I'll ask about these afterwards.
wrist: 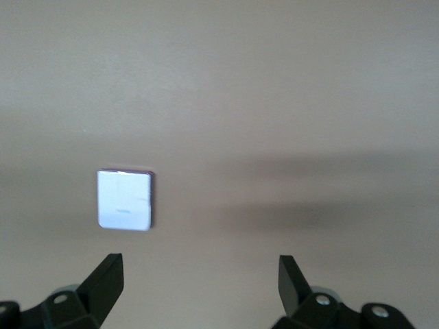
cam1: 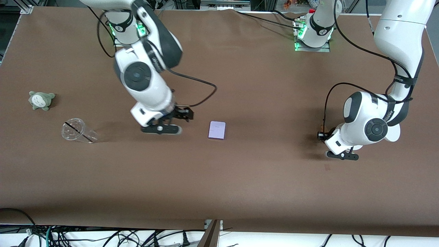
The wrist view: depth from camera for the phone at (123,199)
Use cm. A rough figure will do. 37
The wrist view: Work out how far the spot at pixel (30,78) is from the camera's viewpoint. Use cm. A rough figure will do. 37
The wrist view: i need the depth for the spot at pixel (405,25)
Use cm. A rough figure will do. 33
